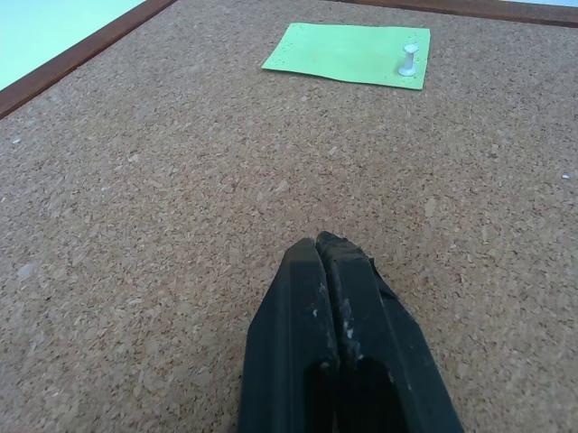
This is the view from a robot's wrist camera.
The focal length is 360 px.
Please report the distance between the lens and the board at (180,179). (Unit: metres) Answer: 0.129 m, roughly.
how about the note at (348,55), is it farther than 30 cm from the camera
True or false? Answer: False.
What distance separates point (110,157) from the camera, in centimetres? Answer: The depth is 14.0 cm.
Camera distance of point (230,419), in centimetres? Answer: It's roughly 8.1 cm from the lens.
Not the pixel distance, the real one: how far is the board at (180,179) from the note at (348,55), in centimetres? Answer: About 10.5 cm, straight-line.
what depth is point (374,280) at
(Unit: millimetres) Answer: Its depth is about 74 mm.
